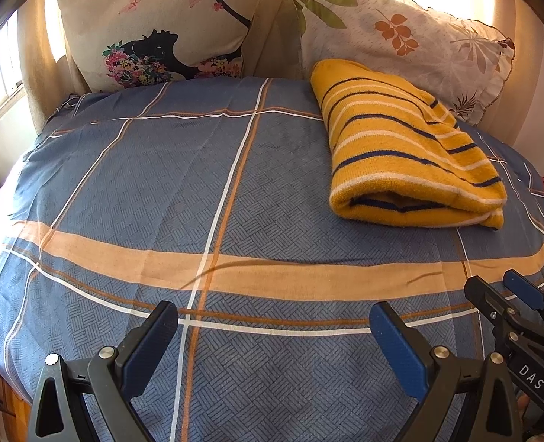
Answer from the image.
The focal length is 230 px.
<question>How far is pixel (351, 120) from me, looking through this camera? Give it in inches. Tell me briefly.</question>
<answer>I'd say 7 inches.</answer>
<question>Depth to the bed @ (238, 194), please. Give it in inches. Tell me briefly.</question>
<answer>Somewhere near 7 inches.</answer>
<question>the camera and pixel (398, 172) more than 10 inches apart?</question>
<answer>No</answer>
<question>Next, the distance between the folded sweater @ (405, 160) and the bed @ (238, 194). Give it in inches. Tell me briefly.</question>
<answer>~5 inches</answer>
